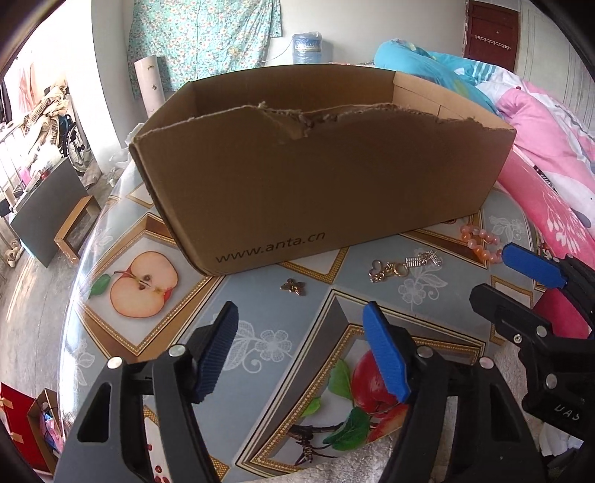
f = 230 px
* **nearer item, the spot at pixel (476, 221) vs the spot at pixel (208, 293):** The spot at pixel (208, 293)
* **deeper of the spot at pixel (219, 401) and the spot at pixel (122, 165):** The spot at pixel (122, 165)
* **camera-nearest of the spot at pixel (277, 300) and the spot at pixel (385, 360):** The spot at pixel (385, 360)
